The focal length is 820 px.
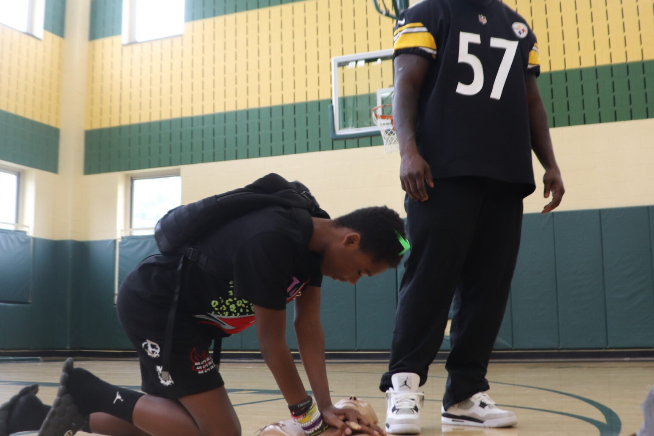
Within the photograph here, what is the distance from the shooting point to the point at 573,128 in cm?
891

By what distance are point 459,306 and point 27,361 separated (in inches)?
287

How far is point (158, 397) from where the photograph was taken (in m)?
2.40

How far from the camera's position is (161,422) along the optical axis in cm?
234

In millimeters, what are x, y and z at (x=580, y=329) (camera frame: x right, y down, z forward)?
(2609, 1138, 8710)

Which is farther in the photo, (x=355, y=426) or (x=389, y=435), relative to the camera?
(x=389, y=435)

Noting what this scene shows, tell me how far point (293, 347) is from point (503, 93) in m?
7.61

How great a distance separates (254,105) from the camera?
10.3 meters

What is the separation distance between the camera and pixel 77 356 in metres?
10.9

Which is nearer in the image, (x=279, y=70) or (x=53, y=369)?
(x=53, y=369)

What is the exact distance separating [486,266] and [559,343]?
6277mm

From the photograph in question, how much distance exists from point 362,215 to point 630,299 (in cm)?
713

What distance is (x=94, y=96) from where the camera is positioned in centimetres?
1122

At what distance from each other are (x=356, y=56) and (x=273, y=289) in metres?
7.20

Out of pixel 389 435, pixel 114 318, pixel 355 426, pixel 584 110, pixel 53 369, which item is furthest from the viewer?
pixel 114 318

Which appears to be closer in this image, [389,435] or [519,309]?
[389,435]

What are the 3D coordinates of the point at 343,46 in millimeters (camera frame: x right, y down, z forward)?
(193, -2089, 9839)

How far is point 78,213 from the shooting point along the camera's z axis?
11.1 meters

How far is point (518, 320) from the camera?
8888 millimetres

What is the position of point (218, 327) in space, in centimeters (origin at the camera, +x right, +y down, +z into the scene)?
(-32, 32, 242)

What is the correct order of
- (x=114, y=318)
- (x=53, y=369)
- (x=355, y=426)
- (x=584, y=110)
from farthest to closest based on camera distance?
(x=114, y=318) → (x=584, y=110) → (x=53, y=369) → (x=355, y=426)

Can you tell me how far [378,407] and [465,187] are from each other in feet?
4.22

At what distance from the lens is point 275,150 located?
396 inches
